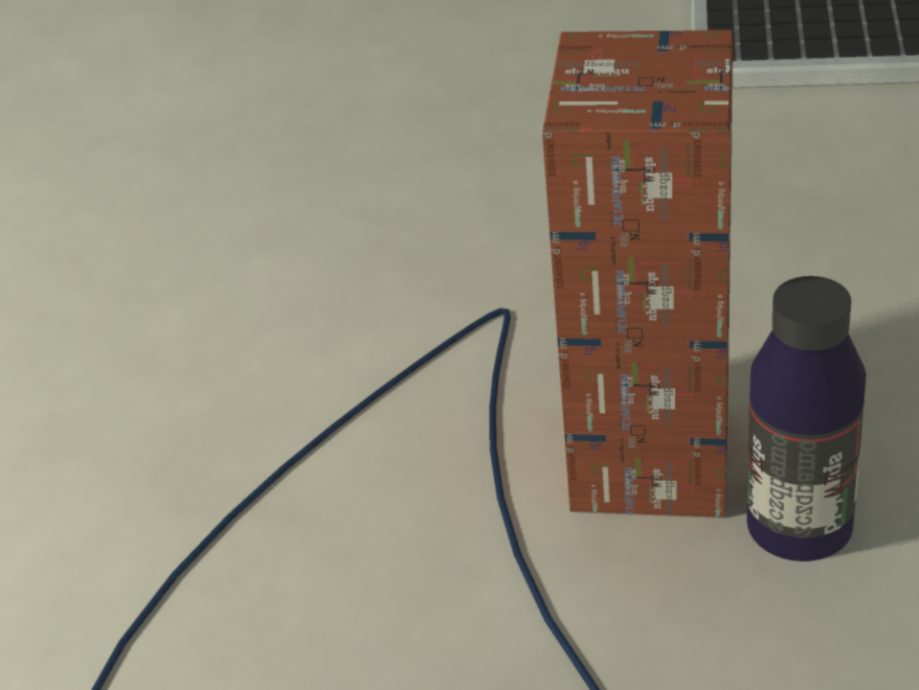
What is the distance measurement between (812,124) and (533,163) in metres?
0.16

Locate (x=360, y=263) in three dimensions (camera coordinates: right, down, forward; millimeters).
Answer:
(-53, -44, 904)

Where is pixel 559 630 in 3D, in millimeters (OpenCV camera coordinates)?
(41, 118, 696)

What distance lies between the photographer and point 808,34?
1.00 meters

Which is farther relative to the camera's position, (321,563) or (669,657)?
(321,563)

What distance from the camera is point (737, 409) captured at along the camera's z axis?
79.0 centimetres

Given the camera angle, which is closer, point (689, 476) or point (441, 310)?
point (689, 476)

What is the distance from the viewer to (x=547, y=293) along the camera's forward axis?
869 mm

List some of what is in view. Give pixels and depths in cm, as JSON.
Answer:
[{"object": "bottle", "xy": [805, 424], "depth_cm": 66.4}]

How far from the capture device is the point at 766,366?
0.67m

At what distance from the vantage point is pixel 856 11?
3.344 feet

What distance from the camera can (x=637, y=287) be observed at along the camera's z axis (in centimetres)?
66.0

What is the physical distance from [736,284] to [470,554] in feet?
0.73

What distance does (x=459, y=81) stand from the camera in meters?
1.03

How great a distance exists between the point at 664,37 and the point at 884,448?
22.6 cm

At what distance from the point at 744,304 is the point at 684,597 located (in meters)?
0.20

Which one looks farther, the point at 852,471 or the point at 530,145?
the point at 530,145

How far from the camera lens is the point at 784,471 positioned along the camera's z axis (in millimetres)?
684
